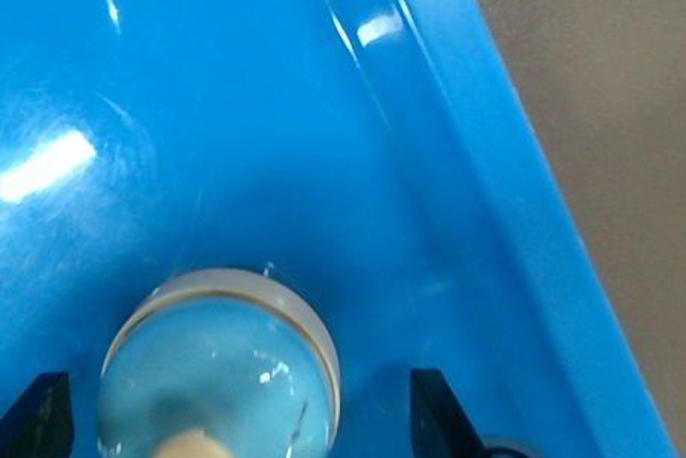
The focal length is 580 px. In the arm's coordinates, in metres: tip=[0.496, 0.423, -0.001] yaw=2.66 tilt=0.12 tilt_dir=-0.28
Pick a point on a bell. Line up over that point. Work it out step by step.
Bell: pixel (218, 391)
Spot straight below the gripper: (239, 381)
Gap right in the image: about 0.002 m
Gap up in the image: about 0.017 m
Image right, in the arm's axes = (cos(yaw), sin(yaw)) = (cos(2.66), sin(2.66)) = (-0.886, 0.463)
Image up, in the arm's axes = (-sin(yaw), cos(yaw)) = (-0.463, -0.886)
Move = gap right * image right + gap up * image up = 0.002 * (-0.886, 0.463) + 0.017 * (-0.463, -0.886) = (-0.010, -0.014) m
New position = tip + move = (0.496, 0.423) + (-0.010, -0.014) = (0.486, 0.409) m
Distance to move = sqrt((-0.010)^2 + (-0.014)^2) = 0.017 m
Lined up already (within 0.02 m)? 0.017 < 0.02, so yes
